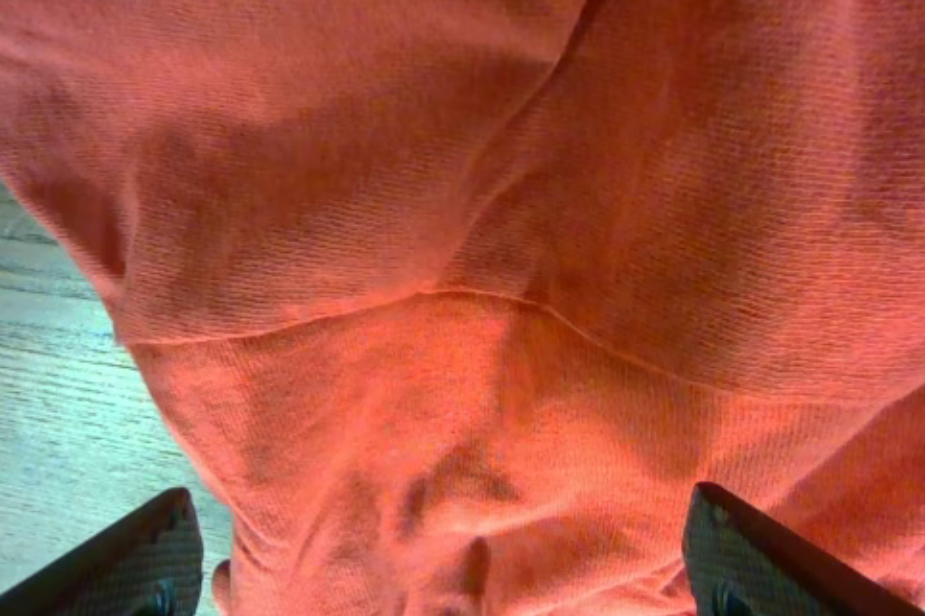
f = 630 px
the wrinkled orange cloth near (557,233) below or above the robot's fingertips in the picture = Above.
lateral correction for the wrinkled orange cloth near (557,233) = Right.
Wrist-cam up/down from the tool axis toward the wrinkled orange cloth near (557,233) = Up.
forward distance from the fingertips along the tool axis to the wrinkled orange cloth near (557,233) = 1 inch.
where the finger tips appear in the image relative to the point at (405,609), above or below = Above.
